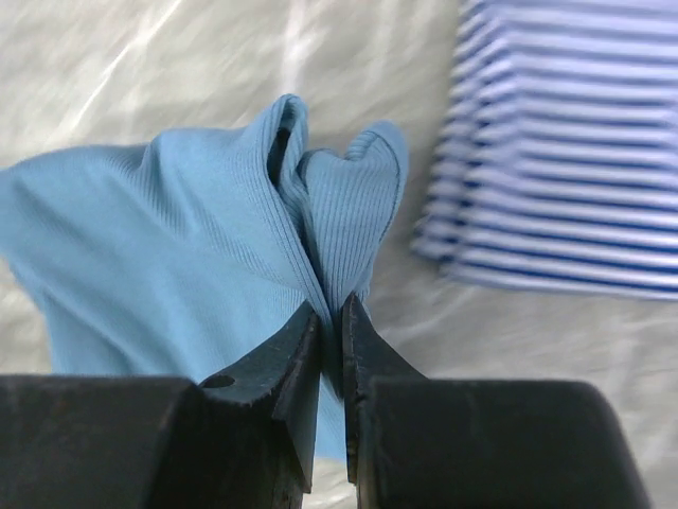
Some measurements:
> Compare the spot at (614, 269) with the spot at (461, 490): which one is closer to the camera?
the spot at (461, 490)
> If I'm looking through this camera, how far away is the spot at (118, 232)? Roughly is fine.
20 cm
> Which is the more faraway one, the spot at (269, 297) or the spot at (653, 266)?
the spot at (653, 266)
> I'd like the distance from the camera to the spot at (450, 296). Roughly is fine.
23 cm
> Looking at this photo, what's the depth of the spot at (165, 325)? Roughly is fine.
22 cm
